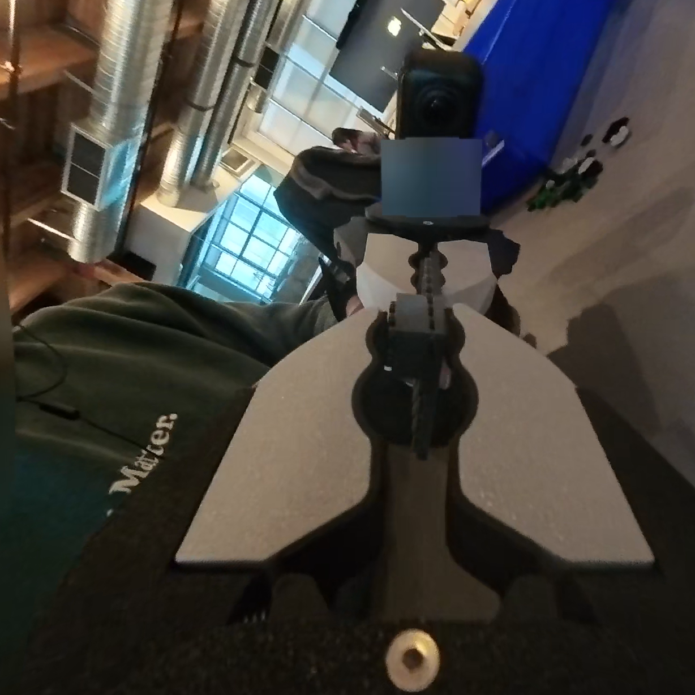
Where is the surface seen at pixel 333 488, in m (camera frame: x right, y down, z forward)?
(-0.001, 0.023, 0.075)

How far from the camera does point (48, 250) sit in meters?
4.98

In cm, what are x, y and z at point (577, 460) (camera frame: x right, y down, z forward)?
(4.0, 2.0, 7.3)

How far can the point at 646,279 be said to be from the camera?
8.36 inches

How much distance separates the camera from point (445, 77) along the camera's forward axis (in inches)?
8.90

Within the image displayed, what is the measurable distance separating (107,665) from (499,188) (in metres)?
0.48

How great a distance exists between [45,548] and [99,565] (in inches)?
9.95

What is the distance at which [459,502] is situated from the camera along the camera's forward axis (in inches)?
2.75

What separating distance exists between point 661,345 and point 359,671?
0.20m

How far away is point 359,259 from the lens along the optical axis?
20.9 centimetres

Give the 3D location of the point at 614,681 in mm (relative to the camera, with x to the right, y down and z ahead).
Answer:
(28, 35, 45)

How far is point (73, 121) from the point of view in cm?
430.4

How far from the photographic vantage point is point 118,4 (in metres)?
3.46

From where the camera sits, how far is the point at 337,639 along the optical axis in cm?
5.2

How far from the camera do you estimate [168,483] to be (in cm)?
8.0
